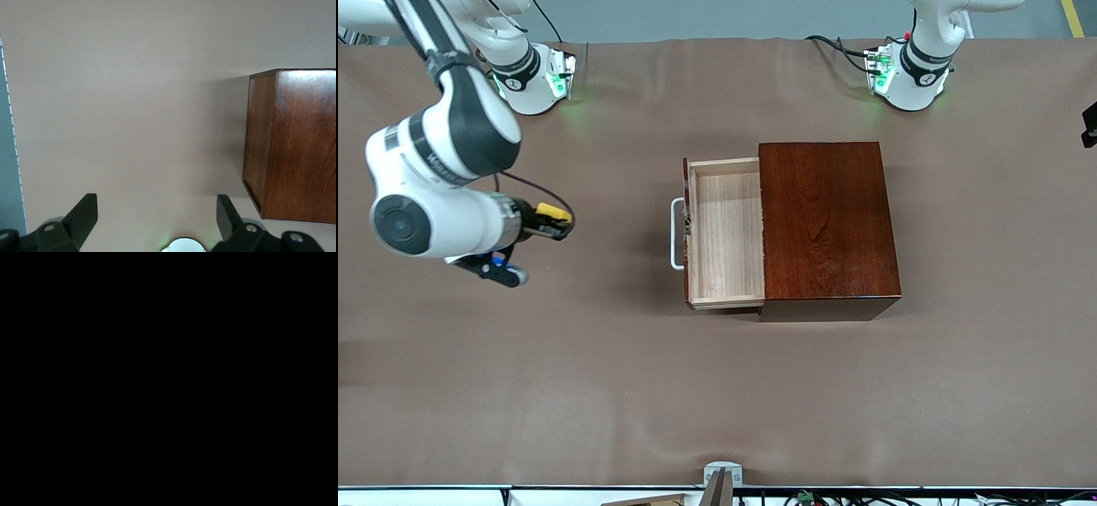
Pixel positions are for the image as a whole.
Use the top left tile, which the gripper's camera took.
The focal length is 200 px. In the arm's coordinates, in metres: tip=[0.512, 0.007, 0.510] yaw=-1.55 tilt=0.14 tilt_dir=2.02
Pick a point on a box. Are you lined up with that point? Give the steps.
Box: pixel (293, 147)
Going straight down, the gripper lands at: (186, 124)
Gap right in the picture: about 0.242 m
Gap up in the picture: about -0.026 m
Picture right, in the arm's axes = (cos(yaw), sin(yaw)) = (cos(-1.55), sin(-1.55)) = (0.021, -1.000)
Picture up, in the arm's axes = (-sin(yaw), cos(yaw)) = (1.000, 0.021)
Move = gap right * picture right + gap up * picture up = 0.242 * (0.021, -1.000) + (-0.026) * (1.000, 0.021) = (-0.021, -0.243) m
Goal = tip + move = (0.512, 0.007) + (-0.021, -0.243) = (0.491, -0.236) m
Length of the move = sqrt((-0.021)^2 + (-0.243)^2) = 0.244 m
Lined up (within 0.02 m)? 0.244 >= 0.02, so no
